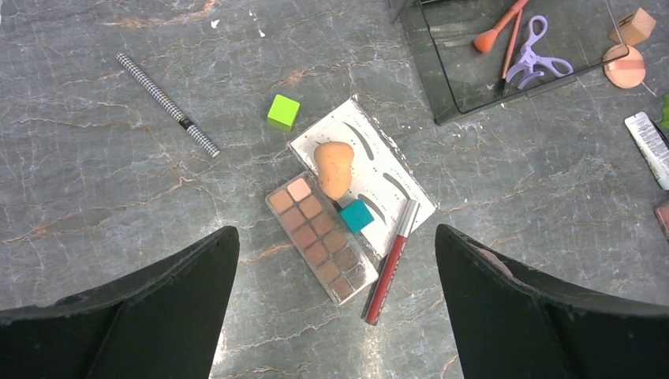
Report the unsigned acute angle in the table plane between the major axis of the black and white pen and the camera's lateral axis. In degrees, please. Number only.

45

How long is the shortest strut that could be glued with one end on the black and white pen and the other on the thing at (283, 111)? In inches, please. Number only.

2

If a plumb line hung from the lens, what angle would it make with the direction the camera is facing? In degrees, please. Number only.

13

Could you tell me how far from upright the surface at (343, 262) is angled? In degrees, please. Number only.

86

